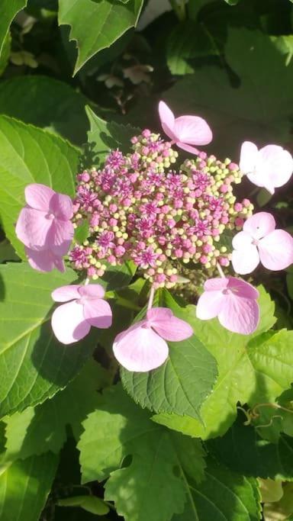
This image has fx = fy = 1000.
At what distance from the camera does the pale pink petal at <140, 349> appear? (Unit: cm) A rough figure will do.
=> Roughly 40 cm from the viewpoint.
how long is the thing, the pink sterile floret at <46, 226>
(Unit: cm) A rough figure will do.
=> close to 3 cm
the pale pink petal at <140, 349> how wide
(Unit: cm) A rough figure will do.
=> Somewhere near 2 cm.
